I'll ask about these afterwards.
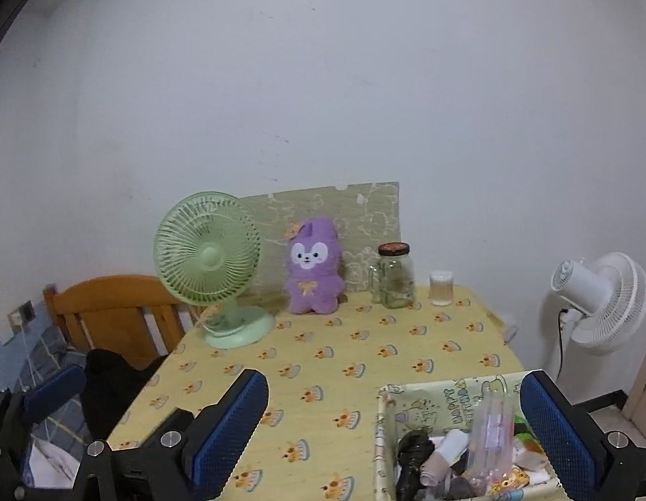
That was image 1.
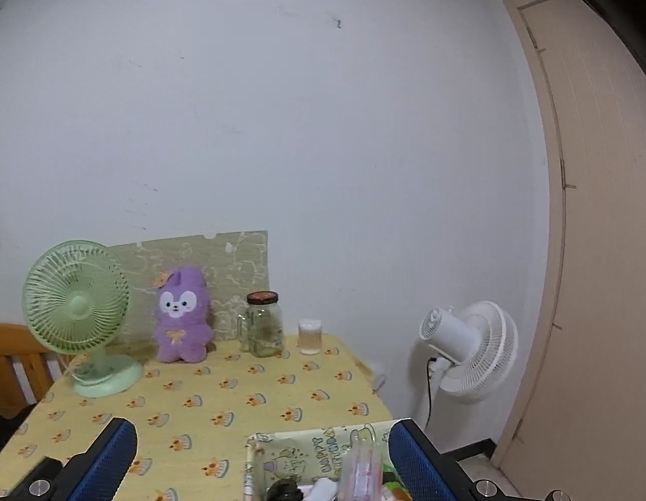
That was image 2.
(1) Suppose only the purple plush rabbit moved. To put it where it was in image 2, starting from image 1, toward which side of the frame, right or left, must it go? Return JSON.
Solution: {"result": "left"}
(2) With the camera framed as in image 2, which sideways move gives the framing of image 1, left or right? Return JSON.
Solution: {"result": "left"}
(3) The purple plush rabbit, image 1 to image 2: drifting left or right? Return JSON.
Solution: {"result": "left"}
